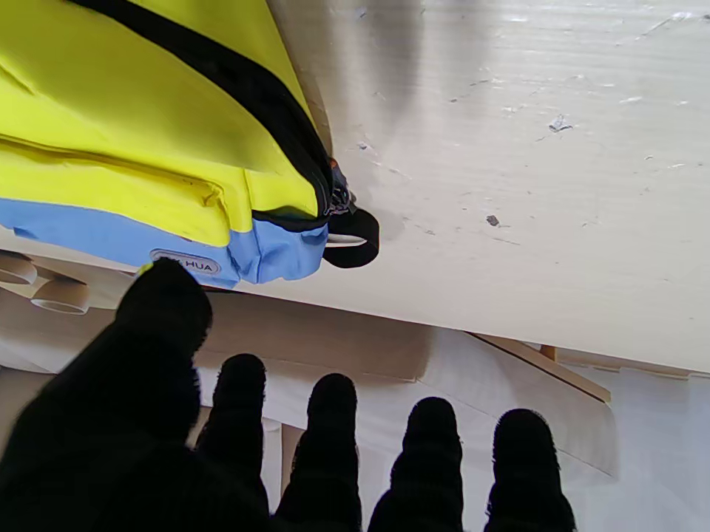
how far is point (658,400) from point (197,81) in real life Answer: approx. 68.3 centimeters
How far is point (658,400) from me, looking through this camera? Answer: approx. 57.5 centimeters
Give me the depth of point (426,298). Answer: approx. 47.9 centimeters
